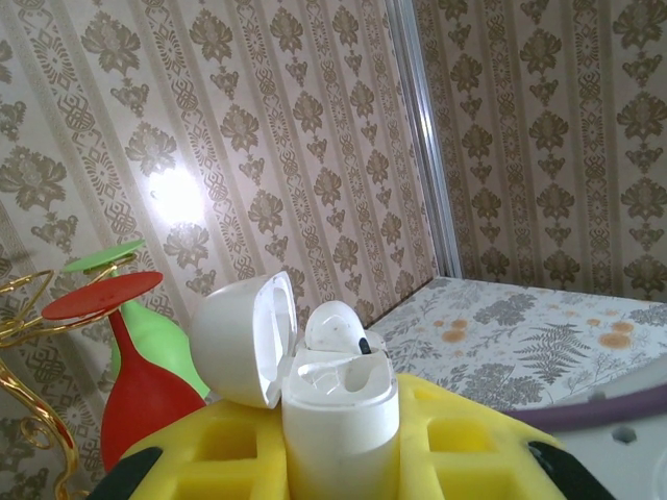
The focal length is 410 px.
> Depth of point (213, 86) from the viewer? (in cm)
60.1 centimetres
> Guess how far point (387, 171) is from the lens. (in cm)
86.1 centimetres
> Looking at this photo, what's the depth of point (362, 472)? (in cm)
6.2 centimetres
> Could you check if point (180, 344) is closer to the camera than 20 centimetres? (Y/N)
N
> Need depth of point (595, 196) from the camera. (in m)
0.713 metres
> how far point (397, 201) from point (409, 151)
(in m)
0.118 metres
